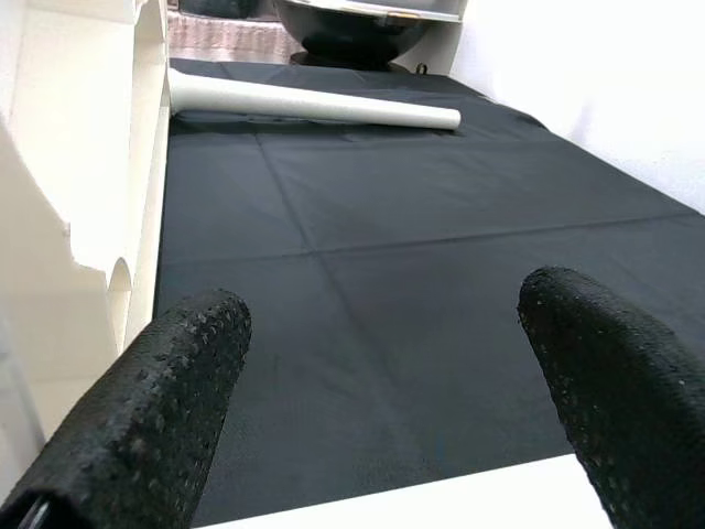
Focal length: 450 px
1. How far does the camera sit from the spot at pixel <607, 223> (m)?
Roughly 0.46 meters.
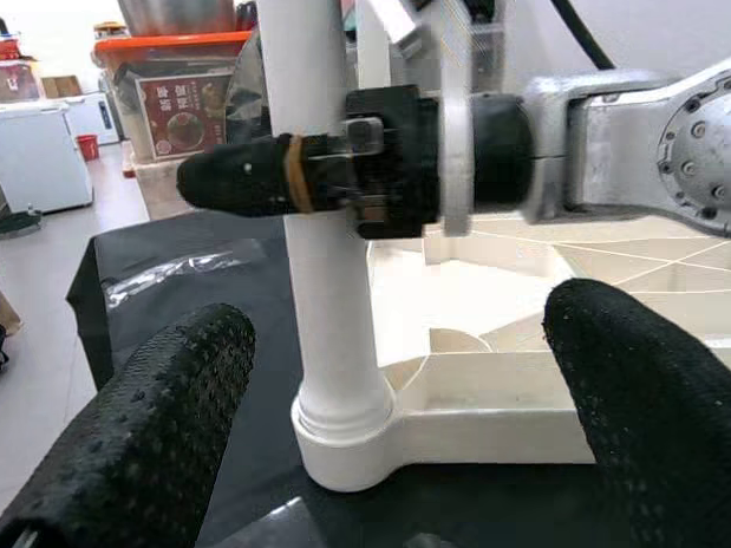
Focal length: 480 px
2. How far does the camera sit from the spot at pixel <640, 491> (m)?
Roughly 0.07 meters.
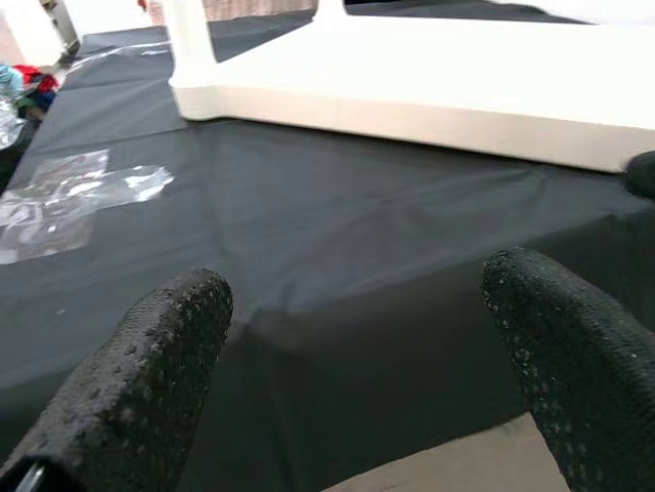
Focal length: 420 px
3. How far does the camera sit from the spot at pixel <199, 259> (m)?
Roughly 0.24 meters.
